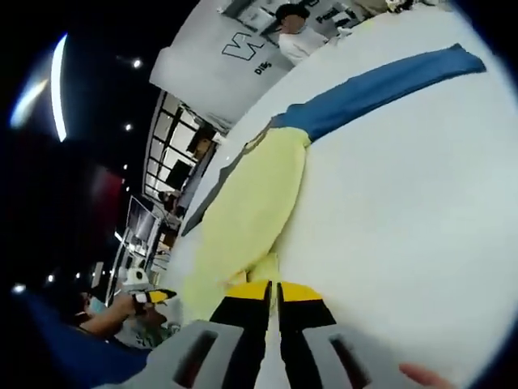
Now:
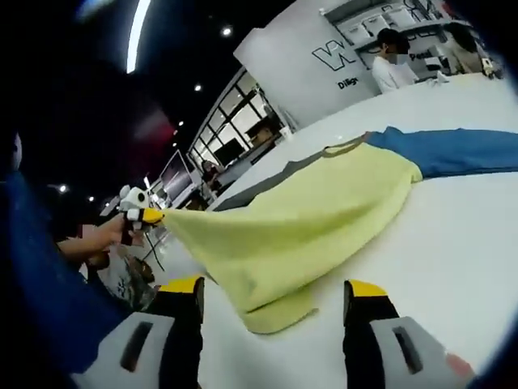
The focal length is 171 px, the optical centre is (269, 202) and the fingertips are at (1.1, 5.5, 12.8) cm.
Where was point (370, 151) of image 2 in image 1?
[275, 134]
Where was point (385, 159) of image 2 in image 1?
[286, 136]
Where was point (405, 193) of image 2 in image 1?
[303, 160]
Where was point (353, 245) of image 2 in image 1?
[278, 228]
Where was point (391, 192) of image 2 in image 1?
[294, 165]
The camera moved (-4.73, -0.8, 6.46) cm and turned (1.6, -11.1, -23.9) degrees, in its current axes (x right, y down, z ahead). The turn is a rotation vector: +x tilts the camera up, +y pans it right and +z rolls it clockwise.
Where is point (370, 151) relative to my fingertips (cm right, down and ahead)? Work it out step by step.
Same point in image 1: (275, 134)
Lens distortion: too large to triangulate
Depth by eye ≈ 26.4 cm
Right of the camera ≈ 18.5 cm
Down from the camera ≈ -9.4 cm
Offset = (right, down, depth) − fingertips = (18.5, -9.4, 26.4) − (1.1, 5.5, 12.8) = (17.4, -14.9, 13.6) cm
Between the fingers? no
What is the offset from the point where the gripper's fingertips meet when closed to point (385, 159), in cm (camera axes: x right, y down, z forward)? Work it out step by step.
Same point in image 1: (286, 136)
Lens distortion: too large to triangulate
Depth by eye ≈ 21.2 cm
Right of the camera ≈ 17.8 cm
Down from the camera ≈ -6.7 cm
Offset = (right, down, depth) − fingertips = (17.8, -6.7, 21.2) − (1.1, 5.5, 12.8) = (16.7, -12.2, 8.4) cm
Between the fingers? no
